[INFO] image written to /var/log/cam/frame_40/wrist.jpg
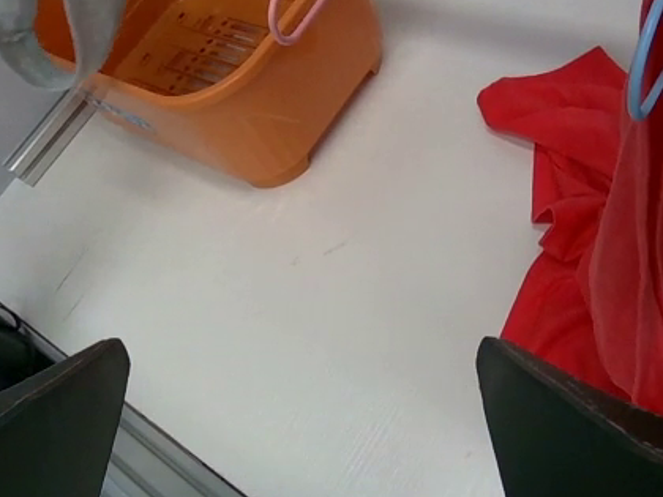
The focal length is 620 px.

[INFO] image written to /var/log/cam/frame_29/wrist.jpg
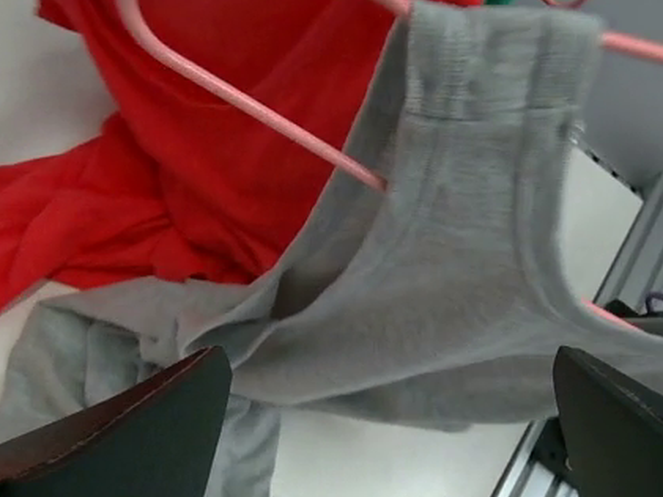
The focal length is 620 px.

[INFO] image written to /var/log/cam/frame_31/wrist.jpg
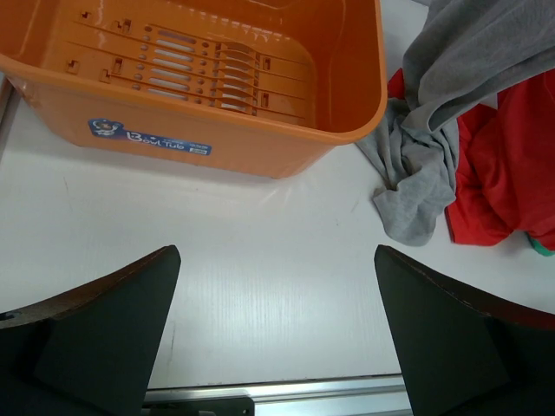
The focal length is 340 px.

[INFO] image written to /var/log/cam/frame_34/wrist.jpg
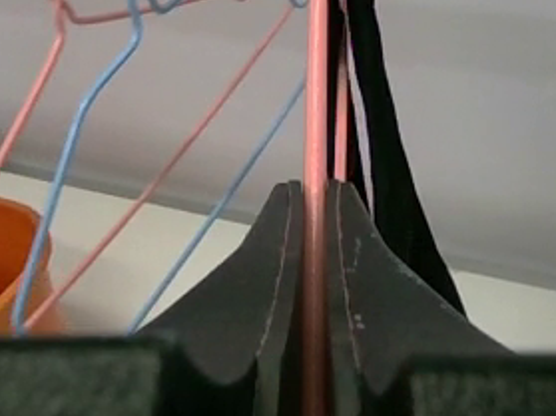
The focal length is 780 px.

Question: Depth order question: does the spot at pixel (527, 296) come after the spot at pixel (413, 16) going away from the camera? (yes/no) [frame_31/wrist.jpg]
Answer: no

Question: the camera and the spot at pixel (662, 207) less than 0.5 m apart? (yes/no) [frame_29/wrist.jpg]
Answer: no

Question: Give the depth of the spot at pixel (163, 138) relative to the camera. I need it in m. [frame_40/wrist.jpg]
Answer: Approximately 0.674 m.

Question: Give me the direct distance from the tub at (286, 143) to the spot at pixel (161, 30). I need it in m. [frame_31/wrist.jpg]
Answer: I'd say 0.280 m.

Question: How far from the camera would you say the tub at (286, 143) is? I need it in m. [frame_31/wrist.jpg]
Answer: The camera is 0.336 m from the tub at (286, 143).

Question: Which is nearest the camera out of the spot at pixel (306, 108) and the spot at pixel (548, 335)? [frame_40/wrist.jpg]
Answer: I'd say the spot at pixel (548, 335).

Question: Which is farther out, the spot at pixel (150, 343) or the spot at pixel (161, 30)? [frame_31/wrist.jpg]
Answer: The spot at pixel (161, 30) is the farther one.

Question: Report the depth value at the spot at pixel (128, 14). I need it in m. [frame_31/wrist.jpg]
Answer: Close to 0.450 m.

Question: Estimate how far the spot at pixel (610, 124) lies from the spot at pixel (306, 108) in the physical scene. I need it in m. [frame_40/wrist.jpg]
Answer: Estimated: 0.270 m.

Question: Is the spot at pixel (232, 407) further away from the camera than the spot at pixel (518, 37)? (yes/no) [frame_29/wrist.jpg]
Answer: yes

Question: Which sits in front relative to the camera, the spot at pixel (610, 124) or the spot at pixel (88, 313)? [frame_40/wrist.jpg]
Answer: The spot at pixel (610, 124) is nearer the lens.

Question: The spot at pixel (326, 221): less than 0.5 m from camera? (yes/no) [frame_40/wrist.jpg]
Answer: no

